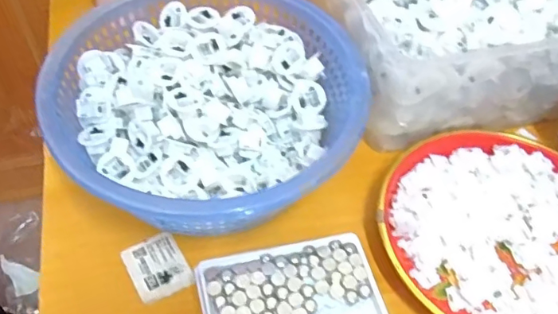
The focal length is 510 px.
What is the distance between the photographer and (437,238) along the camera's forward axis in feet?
1.54

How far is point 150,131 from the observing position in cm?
45.7

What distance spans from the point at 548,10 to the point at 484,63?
0.267 feet

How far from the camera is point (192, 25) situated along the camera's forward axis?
51.0cm

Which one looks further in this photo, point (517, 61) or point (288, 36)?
point (288, 36)

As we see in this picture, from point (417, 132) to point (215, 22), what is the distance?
22.9cm

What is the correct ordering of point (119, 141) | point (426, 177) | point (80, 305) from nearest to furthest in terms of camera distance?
point (80, 305)
point (119, 141)
point (426, 177)

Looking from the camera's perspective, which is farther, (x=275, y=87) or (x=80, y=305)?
(x=275, y=87)

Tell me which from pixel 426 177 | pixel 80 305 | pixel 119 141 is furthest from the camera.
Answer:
pixel 426 177

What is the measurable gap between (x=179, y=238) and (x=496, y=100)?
1.071 ft

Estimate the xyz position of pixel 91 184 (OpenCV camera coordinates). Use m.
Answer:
(-0.137, 0.020, 0.365)

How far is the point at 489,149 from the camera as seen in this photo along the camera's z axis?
1.740 ft

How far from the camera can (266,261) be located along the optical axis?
1.300 feet

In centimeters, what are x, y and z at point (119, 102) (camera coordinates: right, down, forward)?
(-14.4, -5.0, 45.5)

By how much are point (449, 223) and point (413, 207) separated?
3.4cm

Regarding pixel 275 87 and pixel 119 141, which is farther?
pixel 275 87

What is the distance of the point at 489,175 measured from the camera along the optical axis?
0.51m

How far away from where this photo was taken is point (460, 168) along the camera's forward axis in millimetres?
518

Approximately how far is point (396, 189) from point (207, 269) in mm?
205

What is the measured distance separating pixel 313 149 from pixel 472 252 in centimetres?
16.8

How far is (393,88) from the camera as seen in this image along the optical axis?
0.46 metres

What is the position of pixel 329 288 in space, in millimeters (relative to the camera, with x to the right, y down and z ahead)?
(37, 99, 387)

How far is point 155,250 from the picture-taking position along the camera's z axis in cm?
45.0
